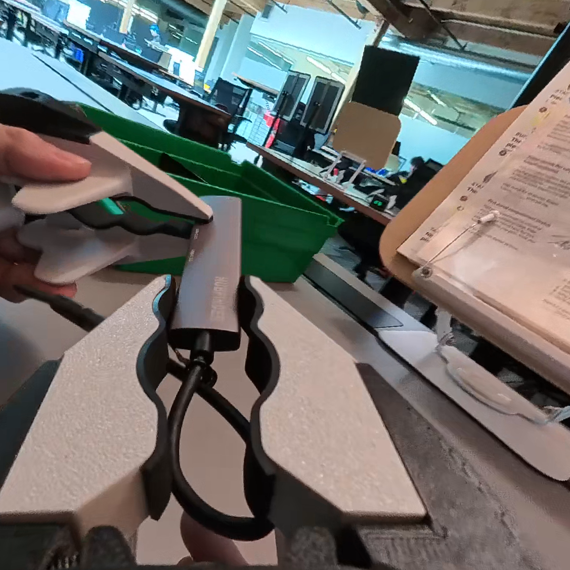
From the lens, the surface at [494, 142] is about 0.507 meters away.
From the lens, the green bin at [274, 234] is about 0.469 meters away.
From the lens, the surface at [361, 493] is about 0.067 meters away.
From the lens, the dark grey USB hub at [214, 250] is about 0.151 meters away.
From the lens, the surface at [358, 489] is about 0.067 meters away.
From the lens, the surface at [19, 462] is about 0.060 meters away.
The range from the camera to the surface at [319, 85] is 2.936 meters.
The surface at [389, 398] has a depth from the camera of 0.088 meters.
